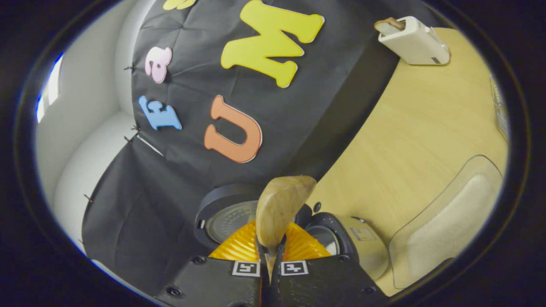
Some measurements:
Operator: What's the camera depth reading for the spoon located at column 278, row 208 (mm)? Number only.
Robot: 100
Operator: What's the camera depth reading for pixel column 245, row 170 (mm)? Number only.
Robot: 919
Operator: What's the camera depth reading for pixel column 223, row 47 (mm)? Number only.
Robot: 501
Operator: What's the camera depth reading for pixel column 291, row 240 (mm)? Number only.
Robot: 100
Operator: What's the camera depth reading for pixel column 347, row 89 (mm)? Number only.
Robot: 533
Operator: What's the camera depth reading for pixel column 217, row 153 (mm)? Number only.
Robot: 888
Operator: How much distance lies between pixel column 291, row 240 and pixel column 245, row 170, point to point (mm)? Number only.
Robot: 838
Operator: Is distance camera to pixel column 214, row 120 smaller than 440 mm? Write 1 for yes and 0 for no.
Robot: 0
